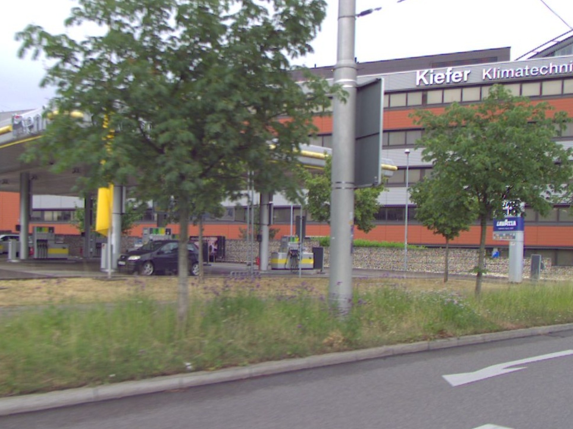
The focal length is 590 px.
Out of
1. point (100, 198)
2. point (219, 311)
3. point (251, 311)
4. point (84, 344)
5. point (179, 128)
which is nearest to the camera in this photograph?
point (84, 344)

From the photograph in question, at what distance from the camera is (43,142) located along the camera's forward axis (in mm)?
9425

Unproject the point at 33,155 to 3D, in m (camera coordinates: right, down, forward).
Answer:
(-4.28, -0.99, 9.60)

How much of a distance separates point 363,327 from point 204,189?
14.0ft

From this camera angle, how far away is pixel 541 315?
49.8 ft

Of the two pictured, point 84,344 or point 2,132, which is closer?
point 84,344

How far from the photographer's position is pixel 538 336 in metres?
13.5

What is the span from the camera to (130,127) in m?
8.33

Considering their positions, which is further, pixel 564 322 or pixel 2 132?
pixel 2 132

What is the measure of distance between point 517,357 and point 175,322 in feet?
18.5

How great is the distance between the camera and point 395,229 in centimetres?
6558

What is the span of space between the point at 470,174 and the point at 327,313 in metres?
6.58

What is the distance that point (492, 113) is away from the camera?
1619 centimetres

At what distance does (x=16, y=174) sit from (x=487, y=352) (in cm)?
2850

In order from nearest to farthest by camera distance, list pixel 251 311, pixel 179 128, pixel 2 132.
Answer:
1. pixel 179 128
2. pixel 251 311
3. pixel 2 132

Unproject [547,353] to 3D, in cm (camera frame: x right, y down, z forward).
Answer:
(437, 230, 1066)

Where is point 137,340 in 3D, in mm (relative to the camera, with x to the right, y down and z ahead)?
(-2056, 1669, 7883)

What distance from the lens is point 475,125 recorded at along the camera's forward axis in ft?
49.6

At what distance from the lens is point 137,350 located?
23.8 feet

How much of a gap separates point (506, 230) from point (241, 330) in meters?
26.3

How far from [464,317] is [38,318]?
8729mm

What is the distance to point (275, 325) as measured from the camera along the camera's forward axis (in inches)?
387

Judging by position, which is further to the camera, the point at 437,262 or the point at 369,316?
the point at 437,262
